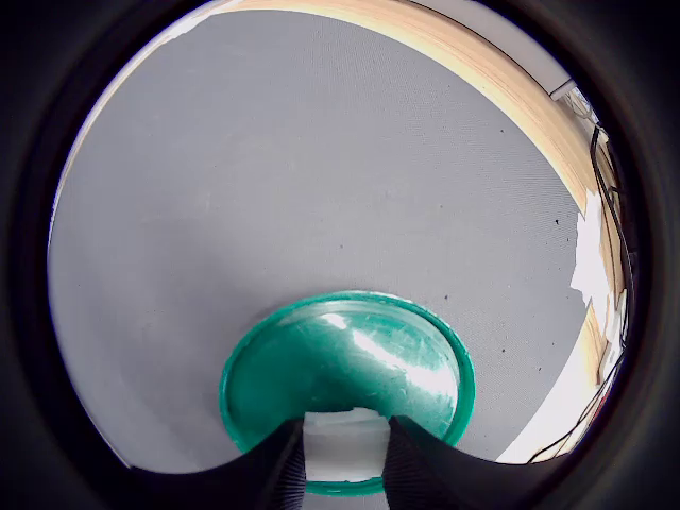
### How far is the spot at <432, 286> from the spot at <233, 301>? Answer in centimeters. Answer in JSON.
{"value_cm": 6.2}

### Report the depth value at the spot at <432, 286>. Answer in centimeters. Answer in JSON.
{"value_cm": 9.1}

### Camera-to-spot at <530, 332> range? Answer in centimeters. Answer in JSON.
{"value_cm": 9.2}

### Checking: how far is the spot at <350, 83> from my camera right now? Answer in centimeters. Answer in JSON.
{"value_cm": 9.5}

### How far off is the spot at <530, 332> from the spot at <350, 83>? Answer in centimeters. Answer in JSON.
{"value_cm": 12.2}

### how far away is the spot at <228, 67> from the spot at <228, 207>
Answer in centimeters. Answer in JSON.
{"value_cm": 7.6}

